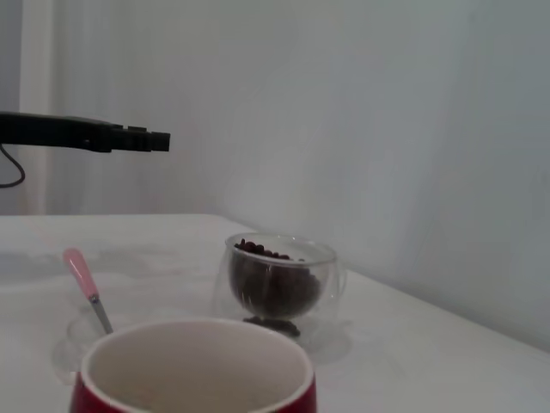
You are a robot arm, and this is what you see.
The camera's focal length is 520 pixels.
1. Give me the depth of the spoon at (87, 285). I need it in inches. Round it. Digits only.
19
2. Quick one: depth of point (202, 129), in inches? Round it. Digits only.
33
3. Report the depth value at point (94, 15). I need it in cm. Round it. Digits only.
110
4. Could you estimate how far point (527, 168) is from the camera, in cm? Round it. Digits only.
47
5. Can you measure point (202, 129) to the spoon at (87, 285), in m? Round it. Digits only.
0.42
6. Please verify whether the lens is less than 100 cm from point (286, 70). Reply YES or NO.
YES
